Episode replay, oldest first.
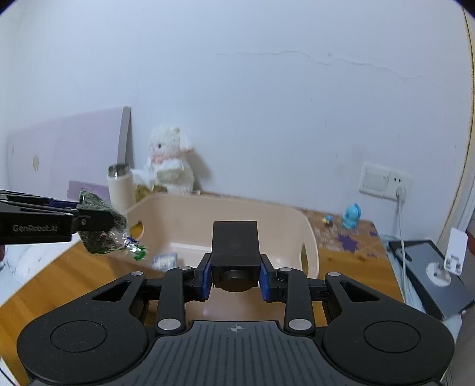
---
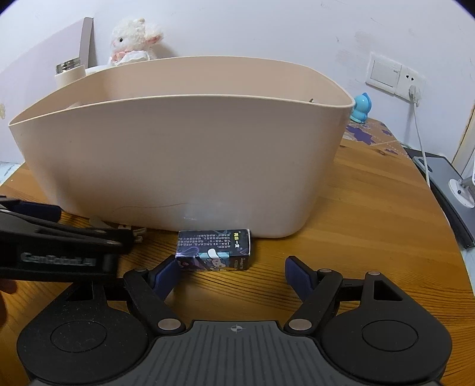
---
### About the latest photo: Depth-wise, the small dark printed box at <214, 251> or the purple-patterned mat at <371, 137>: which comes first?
small dark printed box

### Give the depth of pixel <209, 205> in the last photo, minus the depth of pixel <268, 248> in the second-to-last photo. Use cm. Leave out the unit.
-28.6

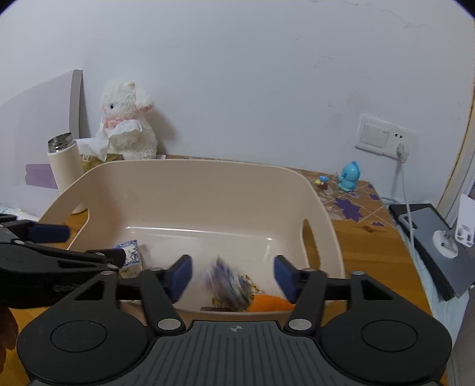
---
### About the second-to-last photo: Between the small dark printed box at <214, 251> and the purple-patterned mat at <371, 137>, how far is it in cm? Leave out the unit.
40.5

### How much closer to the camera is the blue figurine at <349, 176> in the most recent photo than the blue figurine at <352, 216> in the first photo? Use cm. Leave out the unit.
8.8

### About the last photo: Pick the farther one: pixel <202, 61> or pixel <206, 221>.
pixel <202, 61>

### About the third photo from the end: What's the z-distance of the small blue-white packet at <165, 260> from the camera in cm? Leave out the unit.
37.6

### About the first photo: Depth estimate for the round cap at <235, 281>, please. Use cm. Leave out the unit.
11.8

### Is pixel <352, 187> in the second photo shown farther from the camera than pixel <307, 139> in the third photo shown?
no

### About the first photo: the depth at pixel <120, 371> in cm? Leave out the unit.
3.5

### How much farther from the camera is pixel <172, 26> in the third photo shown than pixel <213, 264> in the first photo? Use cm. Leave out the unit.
26.3

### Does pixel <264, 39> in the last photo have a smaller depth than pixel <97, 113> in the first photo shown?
yes

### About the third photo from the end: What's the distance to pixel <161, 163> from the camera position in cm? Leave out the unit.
60.7

